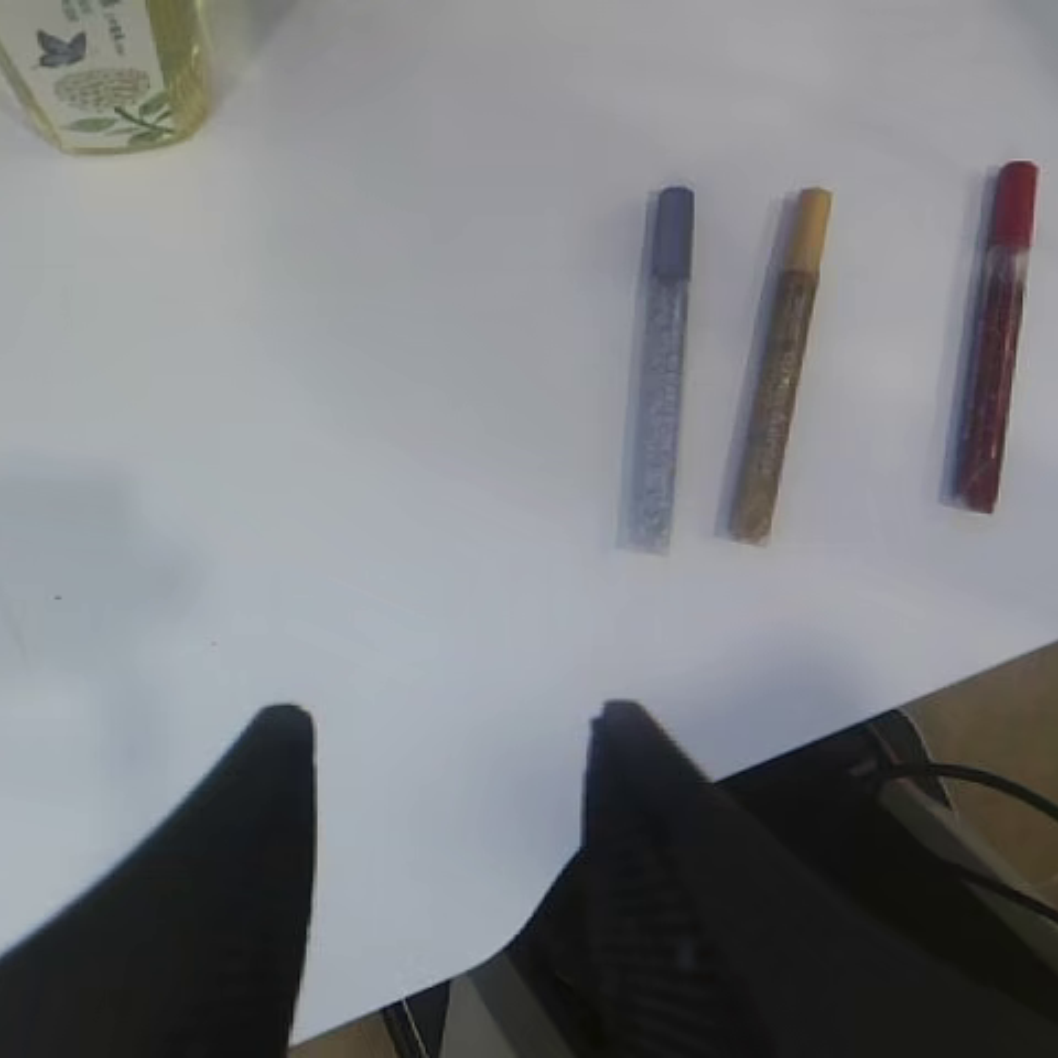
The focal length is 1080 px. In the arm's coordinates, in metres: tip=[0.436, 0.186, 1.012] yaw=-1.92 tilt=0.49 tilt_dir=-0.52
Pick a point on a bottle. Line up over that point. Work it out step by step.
Bottle: pixel (104, 67)
Spot straight below the gripper: (376, 669)
Gap right in the picture ≈ -0.085 m
Gap up in the picture ≈ 0.178 m
Picture right, in the arm's axes = (cos(yaw), sin(yaw)) = (cos(-1.92), sin(-1.92)) = (-0.342, -0.940)
Picture up, in the arm's axes = (-sin(yaw), cos(yaw)) = (0.940, -0.342)
Move = gap right × picture right + gap up × picture up = -0.085 × (-0.342, -0.940) + 0.178 × (0.940, -0.342) = (0.196, 0.019) m
Goal = tip + move = (0.436, 0.186) + (0.196, 0.019) = (0.632, 0.205) m
Length of the move = √(0.196² + 0.019²) = 0.197 m
Lined up already (within 0.02 m)? 0.197 ≥ 0.02, so no
